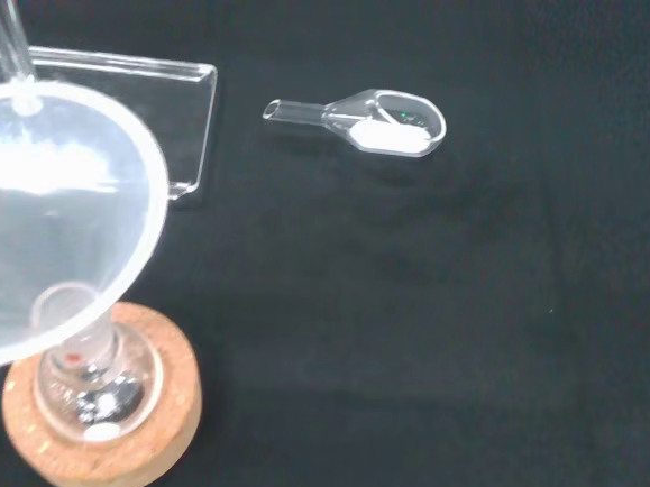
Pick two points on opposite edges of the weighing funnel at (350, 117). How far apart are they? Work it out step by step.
True size ≈ 11.0 cm
Edge pixels: (266, 107), (444, 129)
Size in pixels = √((444 − 266)² + (129 − 107)²) = 179 px
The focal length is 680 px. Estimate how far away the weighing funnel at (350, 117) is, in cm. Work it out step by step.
Depth = focal length × true size / size in pixels = 680 × 11.0 / 179 = 41.8 cm
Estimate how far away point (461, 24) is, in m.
0.477
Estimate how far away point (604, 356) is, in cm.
35.6
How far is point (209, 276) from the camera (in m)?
0.363
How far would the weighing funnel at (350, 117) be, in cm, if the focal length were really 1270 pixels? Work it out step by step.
Depth = focal length × true size / size in pixels = 1270 × 11.0 / 179 = 78.0 cm
